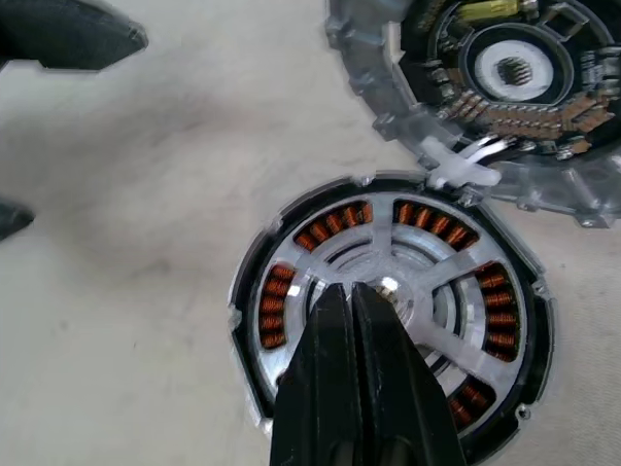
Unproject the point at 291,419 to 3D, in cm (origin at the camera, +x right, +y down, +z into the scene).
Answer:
(-0.3, 2.9, 6.2)

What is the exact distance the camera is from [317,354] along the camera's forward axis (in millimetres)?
72

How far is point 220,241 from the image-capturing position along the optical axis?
0.174 metres

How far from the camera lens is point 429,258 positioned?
0.356 feet

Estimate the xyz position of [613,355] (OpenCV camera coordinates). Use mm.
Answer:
(90, 36, 119)

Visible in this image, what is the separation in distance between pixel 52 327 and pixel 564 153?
194 millimetres

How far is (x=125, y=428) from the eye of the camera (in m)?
0.140

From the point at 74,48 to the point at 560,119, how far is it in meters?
0.165

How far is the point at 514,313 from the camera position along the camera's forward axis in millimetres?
102

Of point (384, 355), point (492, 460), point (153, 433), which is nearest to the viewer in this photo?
point (384, 355)

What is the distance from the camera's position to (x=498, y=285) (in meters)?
0.104

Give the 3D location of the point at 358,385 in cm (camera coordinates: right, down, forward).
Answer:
(0.8, 2.6, 6.9)

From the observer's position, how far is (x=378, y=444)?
6.0 centimetres

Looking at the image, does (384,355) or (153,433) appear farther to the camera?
(153,433)

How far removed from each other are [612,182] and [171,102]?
206 millimetres

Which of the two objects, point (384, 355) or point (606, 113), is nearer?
point (384, 355)

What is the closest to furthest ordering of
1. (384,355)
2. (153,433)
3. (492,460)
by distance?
(384,355), (492,460), (153,433)

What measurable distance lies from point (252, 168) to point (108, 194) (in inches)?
2.92

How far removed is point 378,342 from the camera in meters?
0.074

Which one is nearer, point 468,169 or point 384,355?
point 384,355

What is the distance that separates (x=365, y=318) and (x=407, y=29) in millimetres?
75

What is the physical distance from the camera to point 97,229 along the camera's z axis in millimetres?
188
